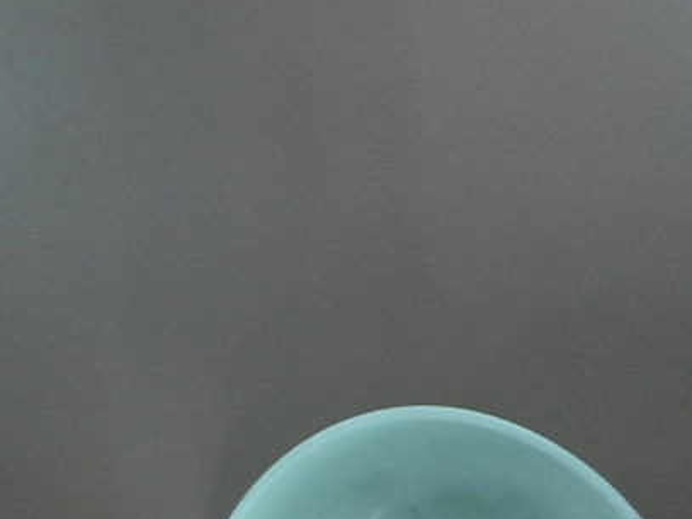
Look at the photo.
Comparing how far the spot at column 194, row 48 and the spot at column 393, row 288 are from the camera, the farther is the spot at column 194, row 48.
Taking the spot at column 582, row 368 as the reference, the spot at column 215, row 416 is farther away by 4.3 cm.
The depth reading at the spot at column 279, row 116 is 31.2 cm.
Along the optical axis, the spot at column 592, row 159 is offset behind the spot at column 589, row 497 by 6.5 cm.
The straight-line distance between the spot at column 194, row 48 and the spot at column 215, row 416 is 15.3 cm.
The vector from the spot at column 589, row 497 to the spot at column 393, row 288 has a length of 10.5 cm.
